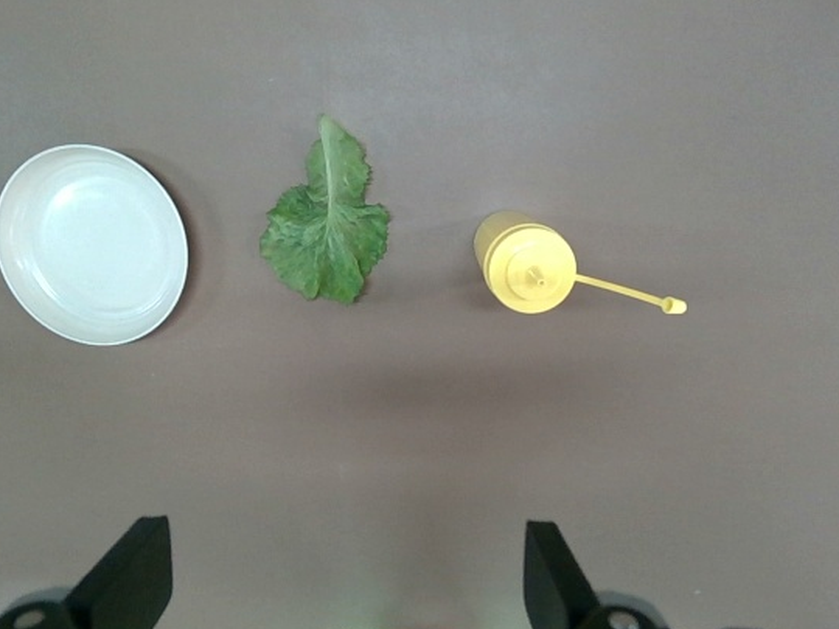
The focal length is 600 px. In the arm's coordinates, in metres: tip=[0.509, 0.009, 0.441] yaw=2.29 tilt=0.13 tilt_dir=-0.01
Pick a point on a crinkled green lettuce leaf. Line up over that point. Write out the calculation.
Crinkled green lettuce leaf: pixel (322, 243)
Where the gripper would land: (416, 281)
Gap right in the picture ≈ -0.089 m
Gap up in the picture ≈ 0.039 m
Picture right, in the arm's axes = (cos(yaw), sin(yaw)) = (cos(2.29), sin(2.29)) = (-0.659, 0.752)
Picture up, in the arm's axes = (-sin(yaw), cos(yaw)) = (-0.752, -0.659)
Move = gap right × picture right + gap up × picture up = -0.089 × (-0.659, 0.752) + 0.039 × (-0.752, -0.659) = (0.029, -0.093) m
Goal = tip + move = (0.509, 0.009) + (0.029, -0.093) = (0.538, -0.084) m
Length of the move = √(0.029² + (-0.093)²) = 0.097 m
Lined up to begin with (within 0.02 m)? 0.097 ≥ 0.02, so no
